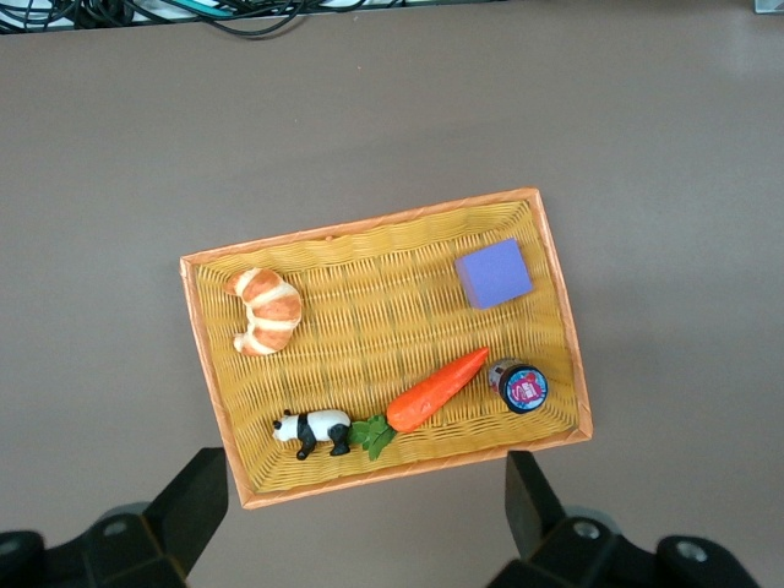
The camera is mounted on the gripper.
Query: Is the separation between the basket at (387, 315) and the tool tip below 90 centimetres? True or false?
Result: True
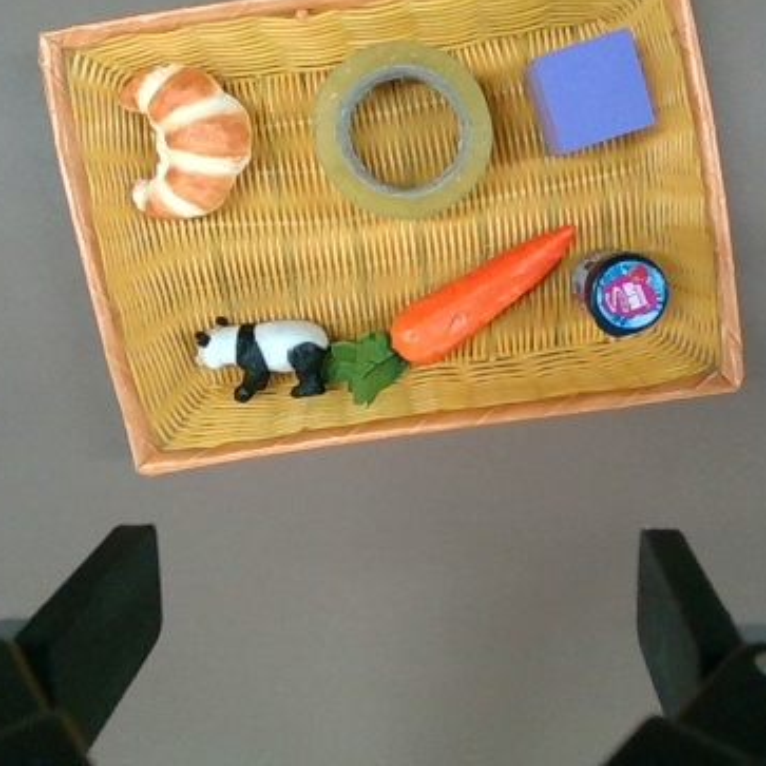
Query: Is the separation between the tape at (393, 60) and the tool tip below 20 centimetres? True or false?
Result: False
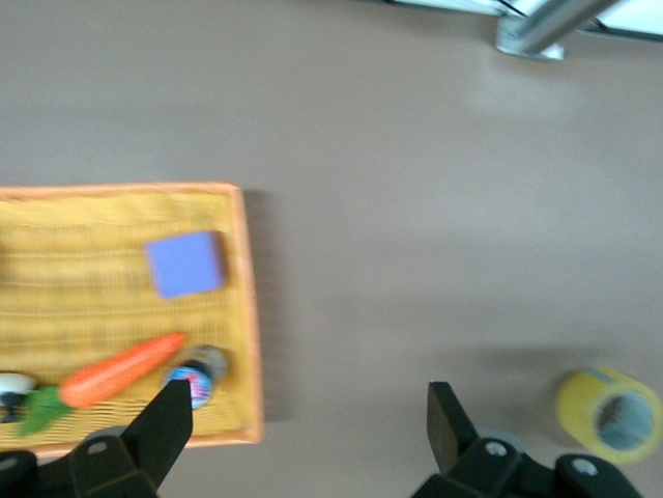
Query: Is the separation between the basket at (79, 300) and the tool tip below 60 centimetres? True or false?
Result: True
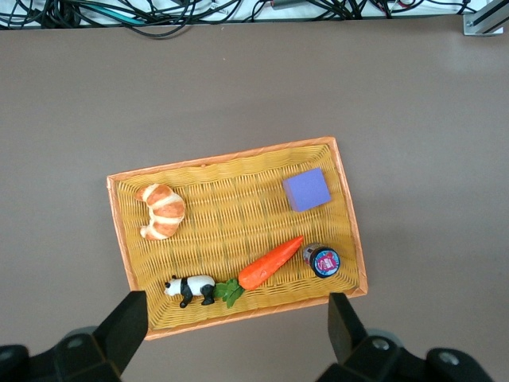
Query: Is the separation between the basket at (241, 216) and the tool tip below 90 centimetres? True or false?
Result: True
